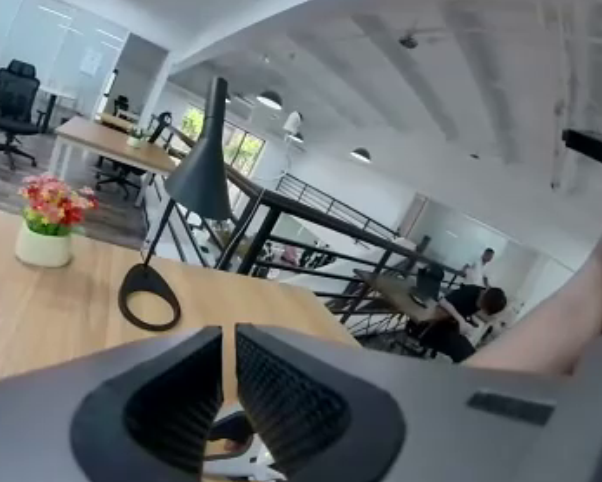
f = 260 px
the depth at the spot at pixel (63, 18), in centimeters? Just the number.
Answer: 219.5
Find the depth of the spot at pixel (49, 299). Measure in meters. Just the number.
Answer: 0.347
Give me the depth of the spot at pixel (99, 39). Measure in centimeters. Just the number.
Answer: 281.4
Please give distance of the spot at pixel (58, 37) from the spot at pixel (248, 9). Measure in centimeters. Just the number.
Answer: 379.1
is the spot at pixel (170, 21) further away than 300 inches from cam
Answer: nope
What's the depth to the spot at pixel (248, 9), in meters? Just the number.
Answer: 1.952
